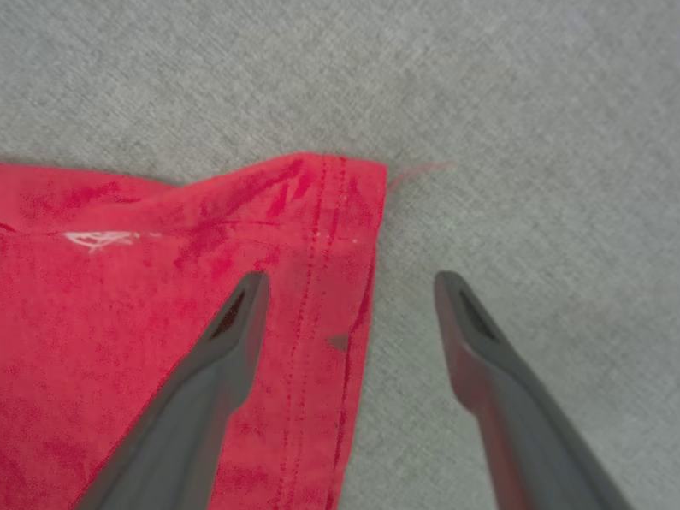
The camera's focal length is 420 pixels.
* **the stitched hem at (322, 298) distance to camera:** 0.132 m.
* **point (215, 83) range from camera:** 0.122 m.
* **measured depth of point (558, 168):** 0.136 m.
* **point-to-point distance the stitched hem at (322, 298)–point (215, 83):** 0.071 m.
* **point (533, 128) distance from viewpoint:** 0.133 m.
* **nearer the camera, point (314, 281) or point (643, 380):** Point (314, 281).
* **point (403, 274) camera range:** 0.136 m.
